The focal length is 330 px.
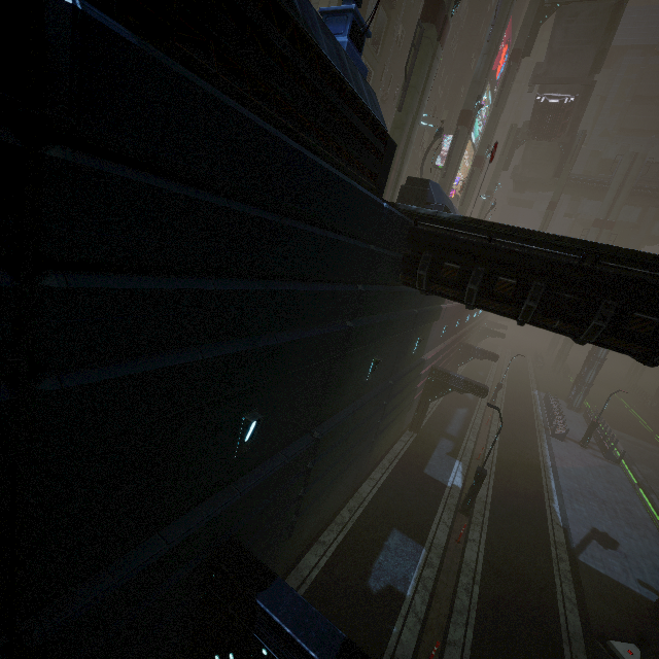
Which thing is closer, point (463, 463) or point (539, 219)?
point (463, 463)

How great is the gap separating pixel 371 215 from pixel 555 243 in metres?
4.39

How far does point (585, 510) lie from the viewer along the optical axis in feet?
63.2

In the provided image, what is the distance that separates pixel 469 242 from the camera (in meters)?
8.02

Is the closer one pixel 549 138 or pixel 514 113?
pixel 549 138

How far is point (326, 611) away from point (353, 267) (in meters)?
10.7

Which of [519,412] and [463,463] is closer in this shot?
[463,463]

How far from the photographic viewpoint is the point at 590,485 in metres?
22.1

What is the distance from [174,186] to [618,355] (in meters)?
105

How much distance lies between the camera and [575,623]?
12.2 metres

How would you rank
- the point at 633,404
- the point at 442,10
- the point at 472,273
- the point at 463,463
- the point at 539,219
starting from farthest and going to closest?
the point at 539,219 → the point at 633,404 → the point at 463,463 → the point at 442,10 → the point at 472,273

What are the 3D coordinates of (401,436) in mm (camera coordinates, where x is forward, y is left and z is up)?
(21766, -4727, -7040)

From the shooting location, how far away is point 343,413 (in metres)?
10.3

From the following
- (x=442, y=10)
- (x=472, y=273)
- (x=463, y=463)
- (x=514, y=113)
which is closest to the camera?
(x=472, y=273)

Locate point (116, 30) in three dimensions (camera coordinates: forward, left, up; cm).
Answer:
(237, 153, 215)

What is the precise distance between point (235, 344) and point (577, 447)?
3327 cm

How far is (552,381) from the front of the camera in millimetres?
48062

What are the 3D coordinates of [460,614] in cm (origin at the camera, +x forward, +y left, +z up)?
(1136, -453, -982)

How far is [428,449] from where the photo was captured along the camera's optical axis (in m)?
21.1

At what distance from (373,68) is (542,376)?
154 feet

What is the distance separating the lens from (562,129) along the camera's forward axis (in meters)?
37.1

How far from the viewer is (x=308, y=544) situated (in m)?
12.4

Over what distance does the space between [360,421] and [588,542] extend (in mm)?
14809
